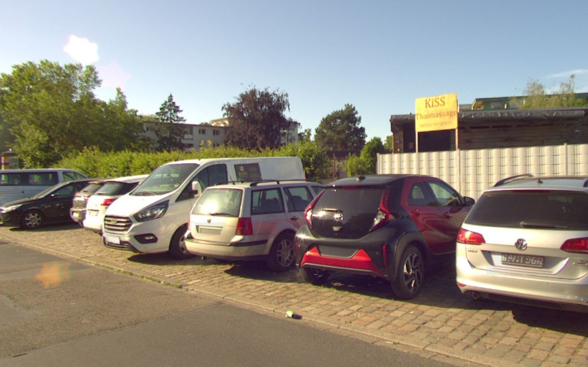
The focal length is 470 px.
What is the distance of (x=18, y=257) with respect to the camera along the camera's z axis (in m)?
10.2

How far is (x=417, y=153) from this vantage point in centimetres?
1362

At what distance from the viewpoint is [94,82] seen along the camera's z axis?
3640 cm

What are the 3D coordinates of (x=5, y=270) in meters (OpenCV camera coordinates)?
(-5.26, 1.55, 8.89)

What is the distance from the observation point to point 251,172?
10.6 metres

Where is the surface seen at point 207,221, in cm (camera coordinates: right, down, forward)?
(-138, 58, 758)

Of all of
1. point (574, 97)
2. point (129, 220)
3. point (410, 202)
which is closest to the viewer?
point (410, 202)

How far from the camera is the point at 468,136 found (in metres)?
13.3

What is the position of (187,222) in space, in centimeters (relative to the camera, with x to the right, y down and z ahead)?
(-178, 64, 800)

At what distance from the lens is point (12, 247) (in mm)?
11990

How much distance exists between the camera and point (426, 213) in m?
6.17

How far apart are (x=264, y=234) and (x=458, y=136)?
8257 mm

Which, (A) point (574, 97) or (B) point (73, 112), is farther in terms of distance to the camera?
(A) point (574, 97)

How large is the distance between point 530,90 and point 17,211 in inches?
2488

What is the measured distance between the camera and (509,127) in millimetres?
14047

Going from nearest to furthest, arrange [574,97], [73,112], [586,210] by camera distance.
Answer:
[586,210], [73,112], [574,97]

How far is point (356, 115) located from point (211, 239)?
236 feet

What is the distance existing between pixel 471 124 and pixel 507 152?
2428mm

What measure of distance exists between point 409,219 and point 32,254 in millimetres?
8715

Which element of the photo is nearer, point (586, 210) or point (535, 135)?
point (586, 210)

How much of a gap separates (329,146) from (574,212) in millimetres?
70969

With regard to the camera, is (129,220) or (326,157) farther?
(326,157)

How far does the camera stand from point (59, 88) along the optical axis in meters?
33.7
